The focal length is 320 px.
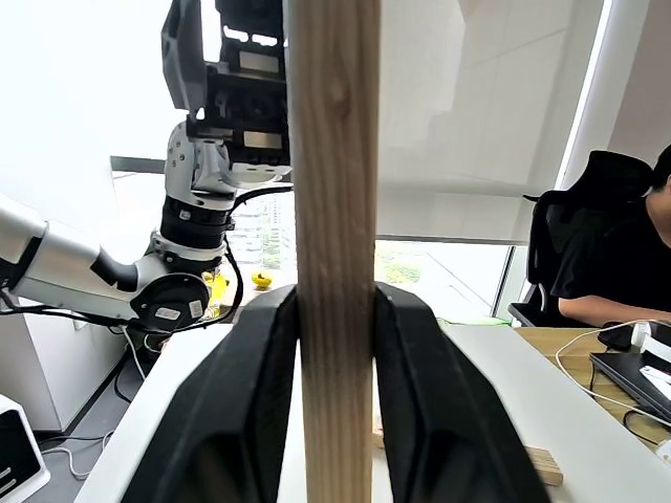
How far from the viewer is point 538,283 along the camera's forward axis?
46.80 inches

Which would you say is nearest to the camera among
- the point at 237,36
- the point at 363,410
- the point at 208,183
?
the point at 363,410

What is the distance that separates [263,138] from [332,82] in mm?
108

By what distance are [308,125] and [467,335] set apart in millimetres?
678

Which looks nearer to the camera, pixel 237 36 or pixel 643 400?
pixel 237 36

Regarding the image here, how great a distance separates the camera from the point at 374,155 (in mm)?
83

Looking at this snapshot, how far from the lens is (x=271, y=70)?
0.544 ft

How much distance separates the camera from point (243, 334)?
0.237 ft

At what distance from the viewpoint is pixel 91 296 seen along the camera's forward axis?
0.308 metres

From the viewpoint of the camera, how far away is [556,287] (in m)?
1.066

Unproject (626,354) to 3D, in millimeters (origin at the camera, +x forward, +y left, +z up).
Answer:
(623, -574, -166)

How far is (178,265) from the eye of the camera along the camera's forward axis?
12.97 inches

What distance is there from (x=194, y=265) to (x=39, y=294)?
0.439 feet

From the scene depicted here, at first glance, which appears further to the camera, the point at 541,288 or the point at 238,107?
the point at 541,288

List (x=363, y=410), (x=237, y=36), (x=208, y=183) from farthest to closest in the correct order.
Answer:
1. (x=208, y=183)
2. (x=237, y=36)
3. (x=363, y=410)

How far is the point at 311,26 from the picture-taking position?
74 millimetres

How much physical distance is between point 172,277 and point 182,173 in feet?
0.345

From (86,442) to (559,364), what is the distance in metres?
1.536

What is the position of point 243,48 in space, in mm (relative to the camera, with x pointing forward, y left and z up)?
(160, 46, 112)

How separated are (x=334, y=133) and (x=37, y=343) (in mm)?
1339

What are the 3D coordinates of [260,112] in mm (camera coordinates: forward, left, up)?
(169, 40, 84)

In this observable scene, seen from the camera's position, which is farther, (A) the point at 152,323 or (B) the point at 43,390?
(B) the point at 43,390

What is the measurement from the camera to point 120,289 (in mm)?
316
